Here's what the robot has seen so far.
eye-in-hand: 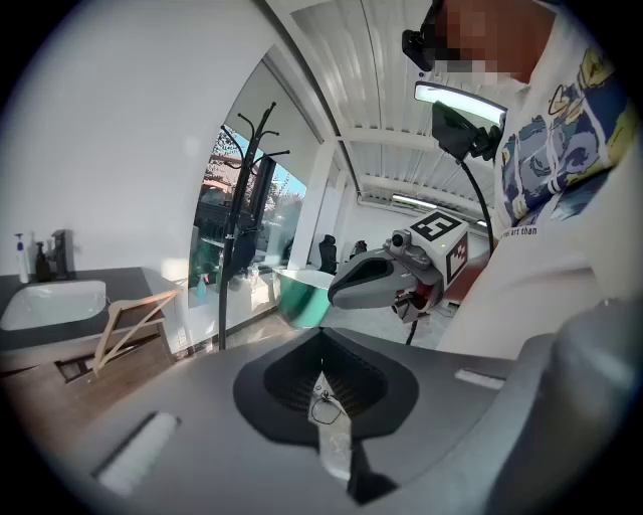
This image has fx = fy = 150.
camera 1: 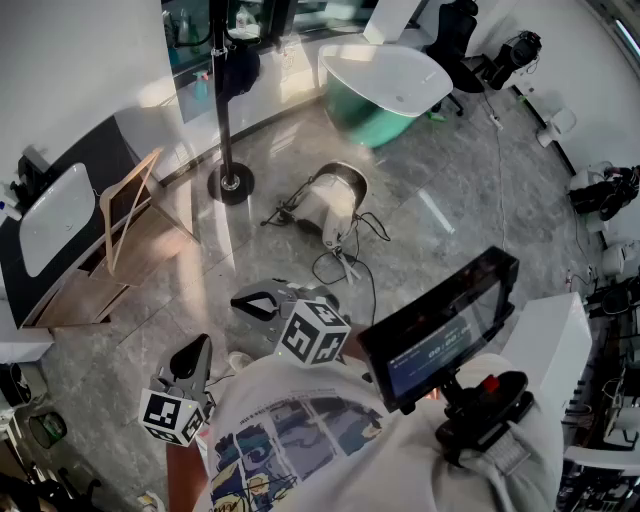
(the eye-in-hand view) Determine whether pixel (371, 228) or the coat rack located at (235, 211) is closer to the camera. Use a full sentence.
Of pixel (371, 228) and the coat rack located at (235, 211), the lower depth value goes to the coat rack located at (235, 211).
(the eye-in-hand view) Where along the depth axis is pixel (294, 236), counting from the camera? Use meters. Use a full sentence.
Seen from the camera, pixel (294, 236) lies at a depth of 2.25 m.
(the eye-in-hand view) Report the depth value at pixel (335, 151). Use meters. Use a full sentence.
From the lens, pixel (335, 151) is about 2.26 m away.
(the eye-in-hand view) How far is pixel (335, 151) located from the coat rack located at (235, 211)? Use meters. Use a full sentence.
Going straight from pixel (335, 151) to the coat rack located at (235, 211) covers 2.30 m.
